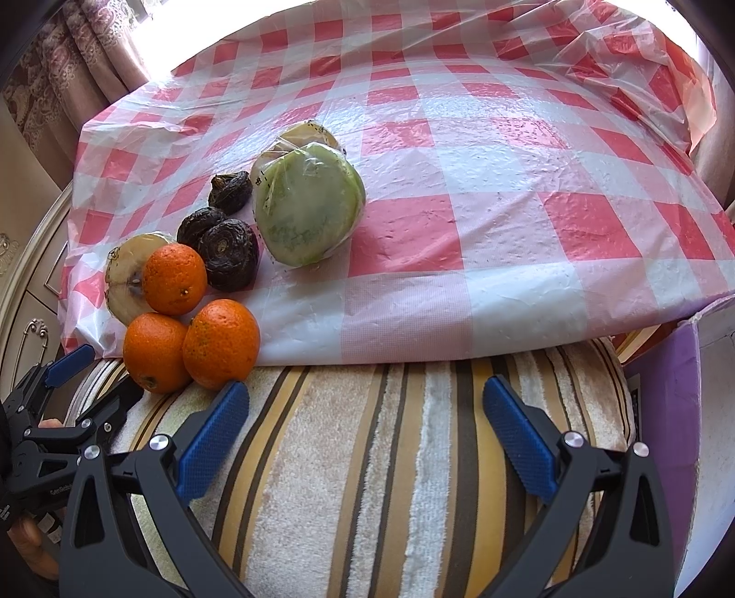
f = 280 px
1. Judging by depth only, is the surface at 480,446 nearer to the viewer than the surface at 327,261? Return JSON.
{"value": true}
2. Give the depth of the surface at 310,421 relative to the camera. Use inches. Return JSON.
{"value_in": 3.9}
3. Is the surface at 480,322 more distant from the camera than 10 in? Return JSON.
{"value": false}
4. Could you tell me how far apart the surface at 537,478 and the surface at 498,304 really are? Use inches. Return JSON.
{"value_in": 2.9}
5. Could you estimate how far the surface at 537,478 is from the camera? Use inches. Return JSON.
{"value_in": 2.3}
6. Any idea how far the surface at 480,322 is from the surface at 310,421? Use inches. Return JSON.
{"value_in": 3.1}
